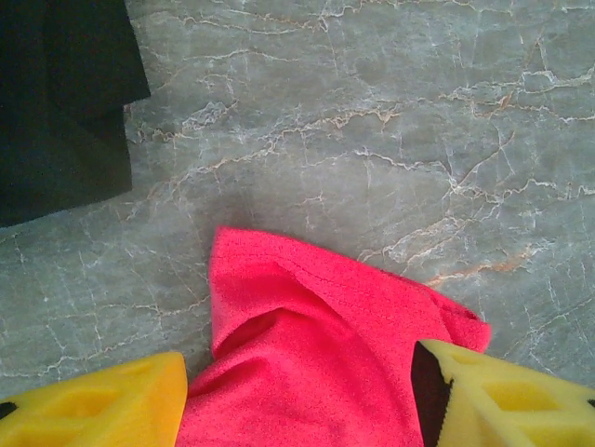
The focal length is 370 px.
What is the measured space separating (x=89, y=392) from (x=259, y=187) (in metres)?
0.117

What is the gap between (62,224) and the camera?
6.18 inches

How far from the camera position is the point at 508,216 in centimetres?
19.9

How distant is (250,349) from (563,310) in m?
0.184

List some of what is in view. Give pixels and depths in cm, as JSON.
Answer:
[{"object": "rumpled red cloth", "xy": [316, 345], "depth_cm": 17.2}, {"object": "navy shirt", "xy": [56, 102], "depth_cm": 9.8}]

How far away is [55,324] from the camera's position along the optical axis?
0.160 metres

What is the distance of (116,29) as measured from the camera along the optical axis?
0.115 m

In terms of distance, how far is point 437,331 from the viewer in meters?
0.183

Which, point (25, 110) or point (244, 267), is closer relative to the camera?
point (25, 110)

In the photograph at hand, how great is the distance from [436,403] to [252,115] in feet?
0.449

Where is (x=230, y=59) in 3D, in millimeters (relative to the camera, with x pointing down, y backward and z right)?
(-75, -164, -28)

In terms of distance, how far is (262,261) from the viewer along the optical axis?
0.540 feet

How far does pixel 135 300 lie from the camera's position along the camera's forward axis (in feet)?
0.543

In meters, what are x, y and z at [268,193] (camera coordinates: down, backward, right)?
(-0.015, -0.173, -0.012)

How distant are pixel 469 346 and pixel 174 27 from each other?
0.680ft

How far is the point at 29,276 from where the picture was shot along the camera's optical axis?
0.156 m

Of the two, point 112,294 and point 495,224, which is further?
point 495,224

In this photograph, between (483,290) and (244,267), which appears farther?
(483,290)
